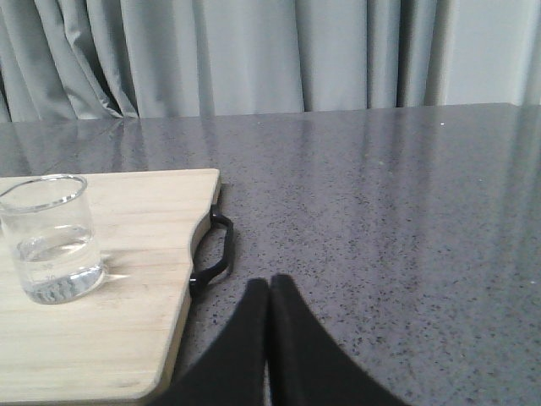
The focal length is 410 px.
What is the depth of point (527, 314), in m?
0.24
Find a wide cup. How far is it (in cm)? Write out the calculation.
Pixel: (47, 228)
Edges: (38, 178), (64, 301)
Span in the image = sqrt((64 - 38)**2 + (301 - 178)**2) = 126 px
True span ~ 7.4 cm
Distance = focal length * true span / span in the image = 410 * 7.4 / 126 = 24.1 cm
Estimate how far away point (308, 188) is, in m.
0.42
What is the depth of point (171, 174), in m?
0.42
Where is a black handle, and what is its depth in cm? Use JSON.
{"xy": [199, 278], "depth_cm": 26.2}
